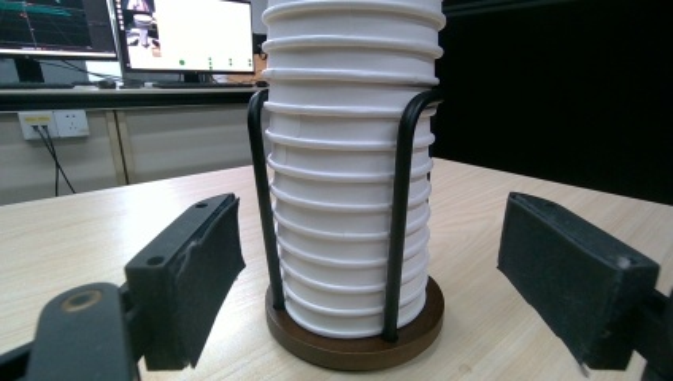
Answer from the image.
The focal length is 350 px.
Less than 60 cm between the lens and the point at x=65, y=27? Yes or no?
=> no
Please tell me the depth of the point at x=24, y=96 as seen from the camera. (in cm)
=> around 101.6 cm
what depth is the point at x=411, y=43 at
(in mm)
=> around 140 mm
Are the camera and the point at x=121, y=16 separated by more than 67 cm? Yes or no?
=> yes
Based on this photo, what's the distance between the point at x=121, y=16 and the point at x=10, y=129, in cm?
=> around 64.9 cm
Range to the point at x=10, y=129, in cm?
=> around 106.3 cm
